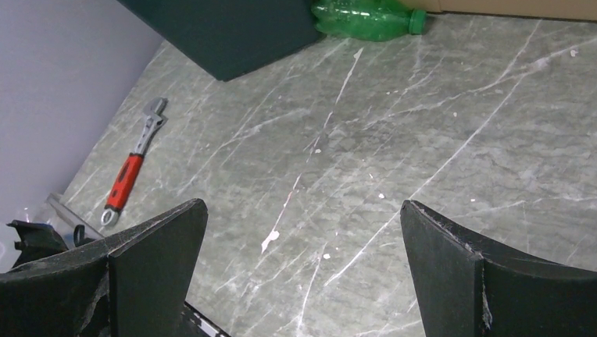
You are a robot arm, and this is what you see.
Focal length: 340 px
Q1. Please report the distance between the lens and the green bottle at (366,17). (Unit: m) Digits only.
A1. 0.466

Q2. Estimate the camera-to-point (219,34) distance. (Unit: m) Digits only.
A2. 0.510

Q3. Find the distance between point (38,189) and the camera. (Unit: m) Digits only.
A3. 0.693

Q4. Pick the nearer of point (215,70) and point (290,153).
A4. point (290,153)

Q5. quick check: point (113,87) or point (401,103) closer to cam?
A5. point (401,103)

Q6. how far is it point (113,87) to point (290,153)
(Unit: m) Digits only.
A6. 0.494

